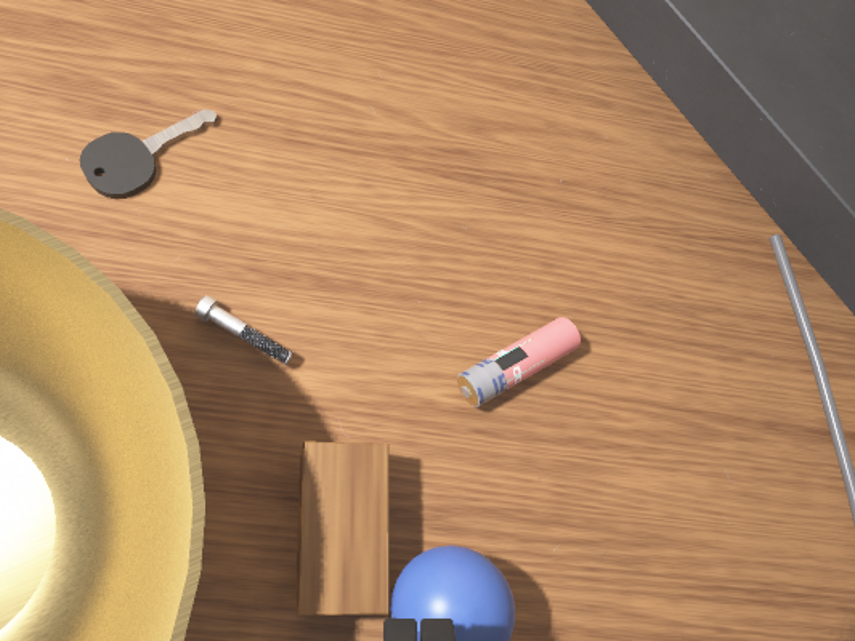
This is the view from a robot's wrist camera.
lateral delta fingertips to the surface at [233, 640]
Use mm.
left: 59 mm
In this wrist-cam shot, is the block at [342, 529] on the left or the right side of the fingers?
left
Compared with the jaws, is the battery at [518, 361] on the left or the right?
right
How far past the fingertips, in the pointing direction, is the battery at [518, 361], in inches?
3.8 in
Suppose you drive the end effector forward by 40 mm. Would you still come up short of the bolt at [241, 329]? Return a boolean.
true
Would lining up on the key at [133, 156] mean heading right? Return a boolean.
false
